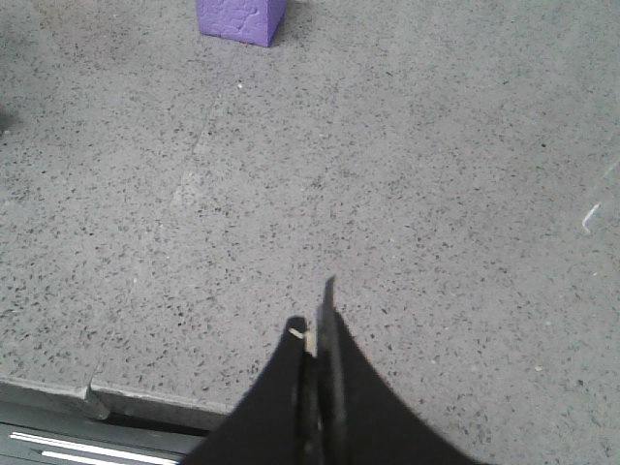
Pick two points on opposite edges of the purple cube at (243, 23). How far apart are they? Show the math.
True size ≈ 6.7 cm
Edge pixels: (198, 23), (280, 23)
Apparent size = 280 - 198 = 82 px
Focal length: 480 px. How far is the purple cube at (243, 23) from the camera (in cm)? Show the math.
Distance from the camera = focal length * true size / apparent size = 480 * 6.7 / 82 = 39.2 cm
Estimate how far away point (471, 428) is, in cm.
22.2
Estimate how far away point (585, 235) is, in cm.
29.6
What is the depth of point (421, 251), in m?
0.280
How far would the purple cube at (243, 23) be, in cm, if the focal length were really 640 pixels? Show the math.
Distance from the camera = focal length * true size / apparent size = 640 * 6.7 / 82 = 52.3 cm
